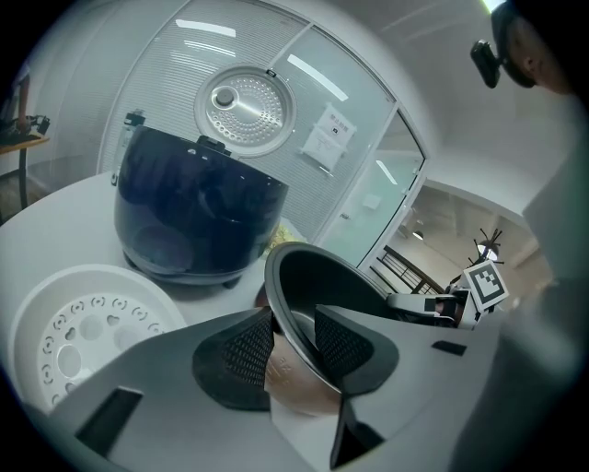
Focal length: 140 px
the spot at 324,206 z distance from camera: 129 cm.
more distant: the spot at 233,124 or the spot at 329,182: The spot at 329,182.
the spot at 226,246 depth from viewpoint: 16 cm.
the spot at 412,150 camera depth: 135 cm.
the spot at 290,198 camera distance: 116 cm.
